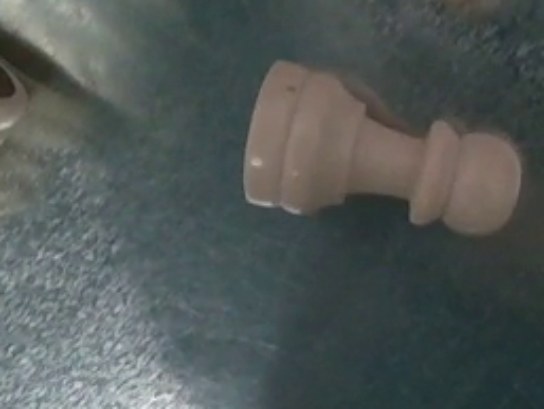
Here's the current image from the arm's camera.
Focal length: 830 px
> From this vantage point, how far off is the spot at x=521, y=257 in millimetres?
Measured from the camera, the spot at x=521, y=257 is 91 millimetres away.
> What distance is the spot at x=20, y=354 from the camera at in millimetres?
The spot at x=20, y=354 appears at a camera distance of 110 millimetres.
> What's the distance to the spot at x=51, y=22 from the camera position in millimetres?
The spot at x=51, y=22 is at a depth of 103 millimetres.
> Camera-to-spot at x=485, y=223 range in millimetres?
In camera coordinates, the spot at x=485, y=223 has a depth of 86 millimetres.
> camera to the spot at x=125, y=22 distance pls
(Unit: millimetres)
From the look of it, the spot at x=125, y=22 is 101 millimetres from the camera.
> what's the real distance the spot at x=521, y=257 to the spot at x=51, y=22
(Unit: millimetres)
Between the spot at x=521, y=257 and the spot at x=51, y=22, the distance is 61 millimetres.
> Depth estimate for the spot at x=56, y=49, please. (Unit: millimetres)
The depth of the spot at x=56, y=49 is 103 millimetres.
